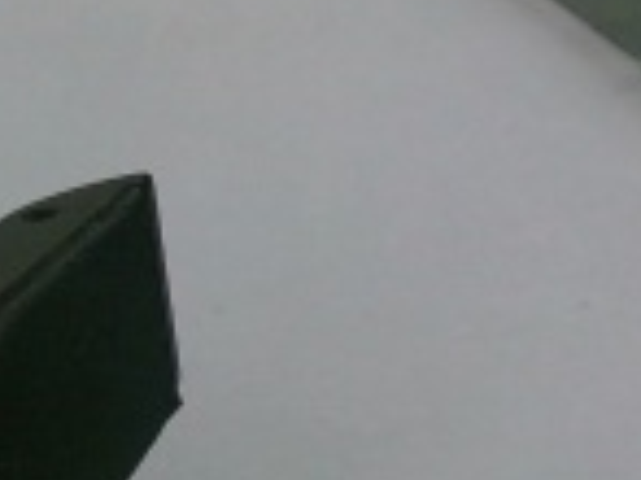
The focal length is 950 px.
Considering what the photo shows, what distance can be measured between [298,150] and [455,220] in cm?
4.4

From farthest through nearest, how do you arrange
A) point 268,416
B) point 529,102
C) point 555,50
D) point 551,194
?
point 555,50, point 529,102, point 551,194, point 268,416

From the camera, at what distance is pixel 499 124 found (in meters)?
0.248

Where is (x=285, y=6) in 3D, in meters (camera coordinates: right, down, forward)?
(-0.010, -0.071, 0.293)

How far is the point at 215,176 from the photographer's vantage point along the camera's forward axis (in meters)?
0.226

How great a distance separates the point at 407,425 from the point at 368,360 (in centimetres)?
1.7

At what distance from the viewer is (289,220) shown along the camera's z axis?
215 millimetres

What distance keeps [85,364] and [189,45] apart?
20.1 centimetres

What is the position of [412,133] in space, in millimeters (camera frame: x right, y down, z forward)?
(24, -27, 242)

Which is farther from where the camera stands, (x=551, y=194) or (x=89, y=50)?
(x=89, y=50)

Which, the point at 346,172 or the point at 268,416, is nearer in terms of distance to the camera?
the point at 268,416

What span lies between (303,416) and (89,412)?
0.309ft

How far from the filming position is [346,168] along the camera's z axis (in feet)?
0.757

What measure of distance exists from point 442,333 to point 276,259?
39 millimetres

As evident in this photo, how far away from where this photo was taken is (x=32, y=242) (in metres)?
0.081

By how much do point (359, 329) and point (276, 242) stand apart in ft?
0.102

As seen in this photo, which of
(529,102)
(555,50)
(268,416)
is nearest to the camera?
(268,416)

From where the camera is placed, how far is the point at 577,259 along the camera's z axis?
20.6 cm

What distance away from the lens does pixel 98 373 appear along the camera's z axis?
0.273ft

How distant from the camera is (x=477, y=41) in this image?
0.924 feet

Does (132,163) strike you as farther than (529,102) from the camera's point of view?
No

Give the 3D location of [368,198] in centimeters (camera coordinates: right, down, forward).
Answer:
(1.2, -1.0, 22.2)

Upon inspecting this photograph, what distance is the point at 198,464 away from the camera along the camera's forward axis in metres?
0.166
